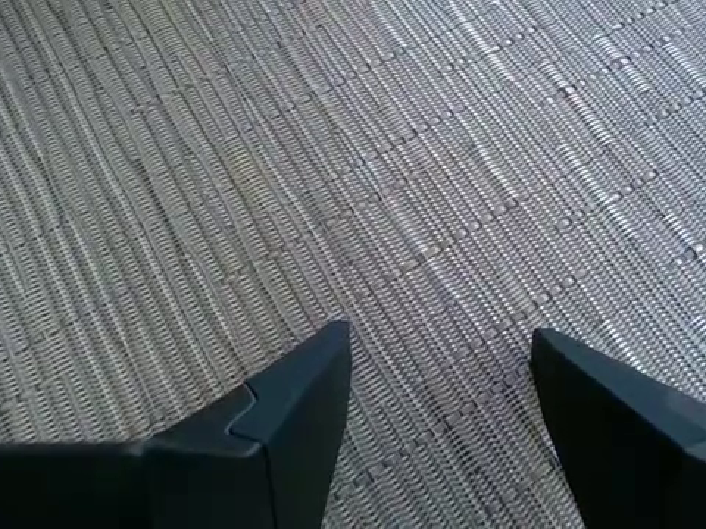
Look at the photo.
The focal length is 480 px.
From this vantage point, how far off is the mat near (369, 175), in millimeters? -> 136 mm
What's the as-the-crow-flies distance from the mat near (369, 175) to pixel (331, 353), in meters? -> 0.064 m
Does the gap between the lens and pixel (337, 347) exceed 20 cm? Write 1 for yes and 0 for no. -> 0
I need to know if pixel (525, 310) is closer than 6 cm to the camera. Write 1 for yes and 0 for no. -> 0
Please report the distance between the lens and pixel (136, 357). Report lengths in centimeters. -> 12.6 cm
